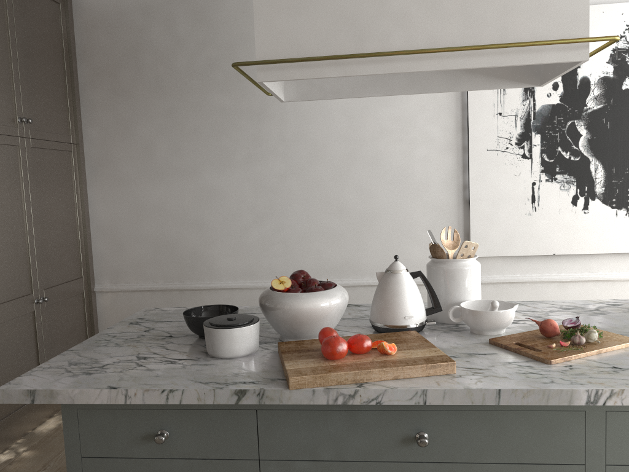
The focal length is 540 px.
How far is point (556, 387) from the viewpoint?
3.89ft

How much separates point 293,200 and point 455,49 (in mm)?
1838

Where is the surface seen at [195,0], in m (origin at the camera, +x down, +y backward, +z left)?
(-1.35, -3.12, 0.69)

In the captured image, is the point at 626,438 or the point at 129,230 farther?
the point at 129,230

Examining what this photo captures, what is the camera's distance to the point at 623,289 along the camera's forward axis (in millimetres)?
3019

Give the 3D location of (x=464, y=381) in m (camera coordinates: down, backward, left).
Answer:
(0.33, -1.25, -0.34)

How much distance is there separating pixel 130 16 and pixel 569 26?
256 cm

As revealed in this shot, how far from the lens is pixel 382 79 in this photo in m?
1.89

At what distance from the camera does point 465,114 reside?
9.91 feet

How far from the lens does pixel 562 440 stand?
4.20ft

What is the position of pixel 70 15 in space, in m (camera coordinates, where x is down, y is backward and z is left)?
(-1.29, -3.19, 1.43)

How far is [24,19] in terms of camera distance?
2.81 m

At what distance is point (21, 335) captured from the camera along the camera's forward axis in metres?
2.70

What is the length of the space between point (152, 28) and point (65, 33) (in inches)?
19.9

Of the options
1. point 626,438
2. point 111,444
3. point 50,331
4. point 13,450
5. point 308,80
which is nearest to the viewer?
point 626,438

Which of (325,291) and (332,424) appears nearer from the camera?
(332,424)

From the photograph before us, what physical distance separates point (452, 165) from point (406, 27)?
166 cm

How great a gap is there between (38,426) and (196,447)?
1883 millimetres

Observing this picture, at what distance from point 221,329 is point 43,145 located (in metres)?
2.02

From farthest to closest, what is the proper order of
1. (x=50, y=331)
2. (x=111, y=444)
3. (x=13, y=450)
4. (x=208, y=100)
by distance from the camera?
(x=208, y=100) → (x=50, y=331) → (x=13, y=450) → (x=111, y=444)

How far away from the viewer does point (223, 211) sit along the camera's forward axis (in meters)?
3.23

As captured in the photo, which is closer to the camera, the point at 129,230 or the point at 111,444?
the point at 111,444

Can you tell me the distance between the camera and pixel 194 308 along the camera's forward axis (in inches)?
70.1
